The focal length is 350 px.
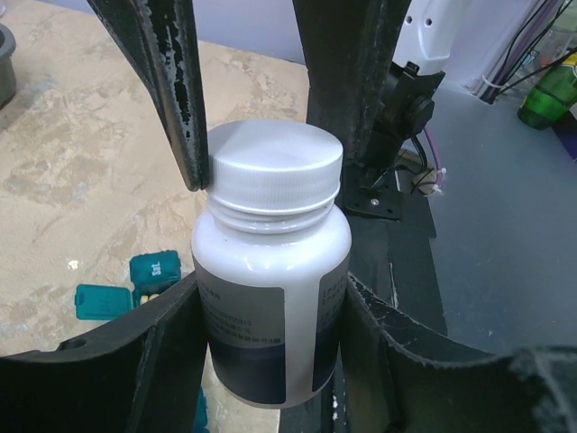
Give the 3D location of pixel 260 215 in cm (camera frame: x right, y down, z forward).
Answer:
(-0.9, -0.1, 8.8)

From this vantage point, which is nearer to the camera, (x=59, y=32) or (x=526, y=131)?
(x=59, y=32)

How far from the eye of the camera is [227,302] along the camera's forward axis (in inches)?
3.88

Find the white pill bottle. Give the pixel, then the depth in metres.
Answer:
[271,271], 0.092 metres

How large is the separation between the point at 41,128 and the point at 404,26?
40.3 centimetres

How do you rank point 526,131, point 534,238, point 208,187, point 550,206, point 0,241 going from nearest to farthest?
point 208,187
point 0,241
point 534,238
point 550,206
point 526,131

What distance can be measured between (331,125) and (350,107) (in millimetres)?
10

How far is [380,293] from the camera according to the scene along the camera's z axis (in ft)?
1.133

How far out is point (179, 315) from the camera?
10.1 cm

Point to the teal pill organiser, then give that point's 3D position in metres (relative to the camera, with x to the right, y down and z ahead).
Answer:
(154, 271), at (-0.116, 0.044, 0.291)

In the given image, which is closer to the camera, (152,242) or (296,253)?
(296,253)

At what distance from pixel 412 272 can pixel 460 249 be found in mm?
78

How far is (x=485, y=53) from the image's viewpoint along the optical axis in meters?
0.628

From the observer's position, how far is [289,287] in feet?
0.308

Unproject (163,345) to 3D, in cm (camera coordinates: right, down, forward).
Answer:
(-3.3, 3.2, 8.9)

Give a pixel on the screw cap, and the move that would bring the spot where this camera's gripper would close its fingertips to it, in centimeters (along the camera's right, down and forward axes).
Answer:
(275, 166), offset (0.4, -3.7, -6.4)

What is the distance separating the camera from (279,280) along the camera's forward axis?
9.2 centimetres

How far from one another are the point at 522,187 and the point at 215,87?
1.541 feet

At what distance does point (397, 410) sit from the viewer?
0.208 ft

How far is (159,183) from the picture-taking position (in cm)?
38.1
